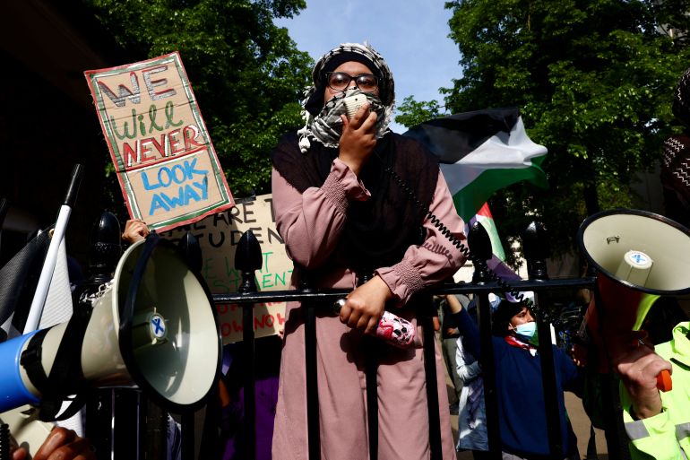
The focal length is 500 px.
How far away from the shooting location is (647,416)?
1.38m

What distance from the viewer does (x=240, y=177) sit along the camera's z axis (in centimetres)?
1059

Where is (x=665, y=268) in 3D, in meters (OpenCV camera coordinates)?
(0.87, 0.10, 1.34)

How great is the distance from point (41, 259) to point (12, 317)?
8.9 inches

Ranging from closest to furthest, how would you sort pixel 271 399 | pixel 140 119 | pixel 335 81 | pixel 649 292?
pixel 649 292, pixel 335 81, pixel 271 399, pixel 140 119

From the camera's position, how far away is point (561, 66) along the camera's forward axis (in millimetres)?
11820

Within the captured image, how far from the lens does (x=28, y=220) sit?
5773 millimetres

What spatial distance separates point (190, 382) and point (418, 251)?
0.75 m

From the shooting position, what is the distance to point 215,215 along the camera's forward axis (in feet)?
12.4

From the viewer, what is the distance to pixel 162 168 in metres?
3.41

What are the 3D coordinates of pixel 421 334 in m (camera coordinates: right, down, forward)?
(0.24, 0.33, 1.57)

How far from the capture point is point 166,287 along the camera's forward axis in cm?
121

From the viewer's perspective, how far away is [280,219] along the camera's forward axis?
157cm

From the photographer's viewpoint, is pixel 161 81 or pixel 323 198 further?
pixel 161 81

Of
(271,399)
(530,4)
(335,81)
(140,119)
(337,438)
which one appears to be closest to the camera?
(337,438)

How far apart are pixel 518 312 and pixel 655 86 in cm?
1044

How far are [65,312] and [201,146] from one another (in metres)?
2.05

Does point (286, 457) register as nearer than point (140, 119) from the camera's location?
Yes

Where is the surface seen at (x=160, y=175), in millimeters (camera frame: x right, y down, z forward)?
(-1261, -374, 3393)

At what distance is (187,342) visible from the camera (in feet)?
4.01

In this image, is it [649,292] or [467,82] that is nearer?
[649,292]

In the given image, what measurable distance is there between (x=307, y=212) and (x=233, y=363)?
1.66m

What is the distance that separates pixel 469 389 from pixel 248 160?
8257mm
